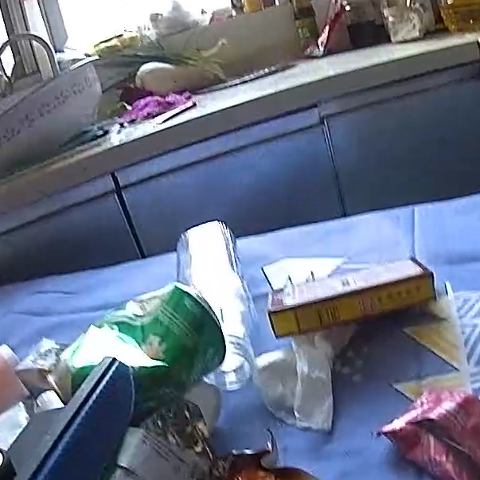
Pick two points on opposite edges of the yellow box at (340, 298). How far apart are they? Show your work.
Actual size ≈ 12.3 cm
Edges: (268, 316), (433, 277)
Size in the image = √((433 - 268)² + (316 - 277)²) = 170 px
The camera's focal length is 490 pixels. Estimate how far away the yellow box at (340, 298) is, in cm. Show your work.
Distance = focal length × actual size / size in the image = 490 × 12.3 / 170 = 35.5 cm
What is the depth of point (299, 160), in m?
0.889
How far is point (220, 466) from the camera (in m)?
0.252
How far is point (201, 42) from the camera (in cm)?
123.1
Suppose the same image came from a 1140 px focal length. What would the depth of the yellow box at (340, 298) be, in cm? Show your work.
Distance = focal length × actual size / size in the image = 1140 × 12.3 / 170 = 82.5 cm
